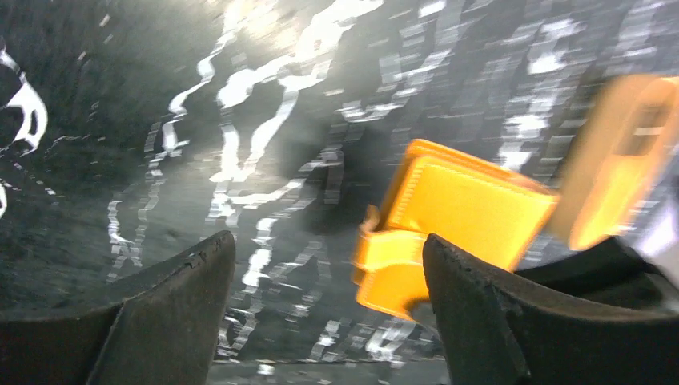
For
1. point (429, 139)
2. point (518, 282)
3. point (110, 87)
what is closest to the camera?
point (518, 282)

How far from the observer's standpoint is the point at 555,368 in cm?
6.2

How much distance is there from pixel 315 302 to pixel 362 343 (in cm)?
9.2

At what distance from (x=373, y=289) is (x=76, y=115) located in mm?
177

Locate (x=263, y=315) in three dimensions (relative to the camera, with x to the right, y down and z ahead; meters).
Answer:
(-0.053, 0.092, 0.264)

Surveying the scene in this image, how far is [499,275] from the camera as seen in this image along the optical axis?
3.70 inches

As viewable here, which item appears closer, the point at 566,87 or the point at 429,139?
the point at 429,139

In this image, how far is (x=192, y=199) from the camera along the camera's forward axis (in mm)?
200

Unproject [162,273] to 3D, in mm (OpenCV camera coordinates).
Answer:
(-47, 21, 95)

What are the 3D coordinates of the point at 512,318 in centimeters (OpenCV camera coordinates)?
(4.0, 2.7, 7.6)

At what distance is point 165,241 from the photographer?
203 millimetres

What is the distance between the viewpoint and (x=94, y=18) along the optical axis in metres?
0.15

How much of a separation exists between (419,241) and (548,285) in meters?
0.09

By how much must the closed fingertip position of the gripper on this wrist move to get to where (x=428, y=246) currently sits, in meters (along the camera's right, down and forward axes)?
(0.041, 0.003, -0.009)

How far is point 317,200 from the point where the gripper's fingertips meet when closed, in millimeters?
96

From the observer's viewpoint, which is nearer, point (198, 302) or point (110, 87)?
point (198, 302)

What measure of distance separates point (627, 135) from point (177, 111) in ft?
1.43

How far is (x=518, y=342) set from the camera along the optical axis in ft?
0.24

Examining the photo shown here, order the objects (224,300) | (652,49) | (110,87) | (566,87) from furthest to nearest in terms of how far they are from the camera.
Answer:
(652,49) > (566,87) > (110,87) > (224,300)

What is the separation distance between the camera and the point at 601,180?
412mm

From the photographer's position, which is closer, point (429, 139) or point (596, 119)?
point (429, 139)

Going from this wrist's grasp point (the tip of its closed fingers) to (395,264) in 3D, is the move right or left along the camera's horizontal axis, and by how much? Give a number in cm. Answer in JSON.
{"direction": "right", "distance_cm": 3.8}

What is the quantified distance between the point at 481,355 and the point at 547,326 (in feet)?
0.11

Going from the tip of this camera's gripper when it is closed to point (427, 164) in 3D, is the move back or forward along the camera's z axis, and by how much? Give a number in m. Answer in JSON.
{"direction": "forward", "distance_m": 0.021}

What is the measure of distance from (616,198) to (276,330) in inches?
16.38

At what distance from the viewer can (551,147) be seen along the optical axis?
359mm

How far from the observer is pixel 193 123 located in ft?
0.60
